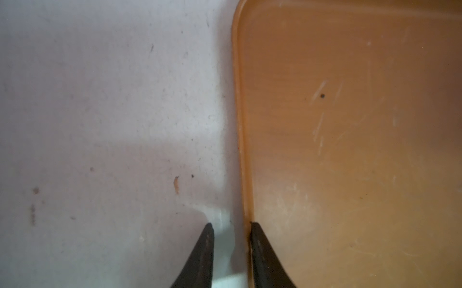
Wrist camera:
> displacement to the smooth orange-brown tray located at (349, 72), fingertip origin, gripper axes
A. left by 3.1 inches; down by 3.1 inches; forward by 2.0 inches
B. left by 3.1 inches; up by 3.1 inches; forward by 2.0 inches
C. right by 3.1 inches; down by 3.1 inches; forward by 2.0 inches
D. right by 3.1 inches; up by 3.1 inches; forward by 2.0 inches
D.
